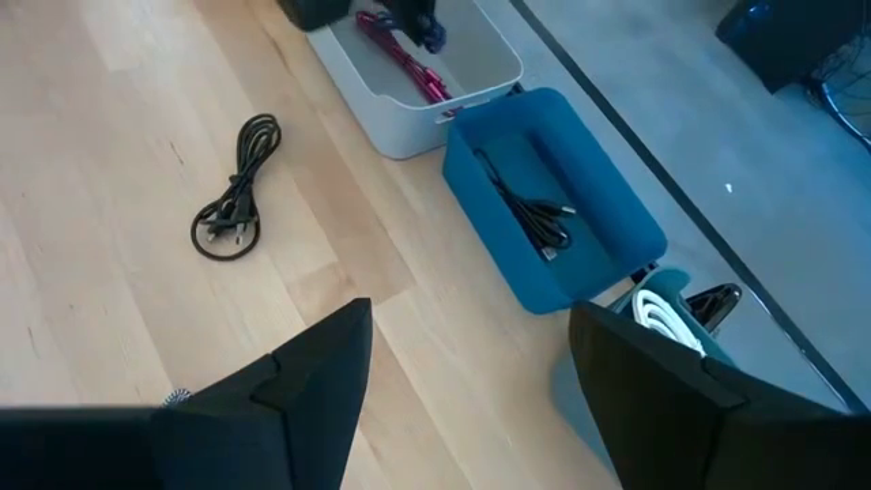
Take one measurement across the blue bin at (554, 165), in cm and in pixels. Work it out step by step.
True size ≈ 13.7 cm
Edge pixels: (479, 233), (606, 156)
Size in pixels = √((606 − 479)² + (233 − 156)²) = 149 px
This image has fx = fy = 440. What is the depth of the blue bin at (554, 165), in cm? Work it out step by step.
Depth = focal length × true size ÷ size in pixels = 440 × 13.7 ÷ 149 = 40.5 cm
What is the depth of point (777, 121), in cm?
210.8
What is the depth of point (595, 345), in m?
0.093
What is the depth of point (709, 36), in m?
2.273
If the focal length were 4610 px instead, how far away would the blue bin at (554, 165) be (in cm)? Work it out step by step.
Depth = focal length × true size ÷ size in pixels = 4610 × 13.7 ÷ 149 = 423.9 cm
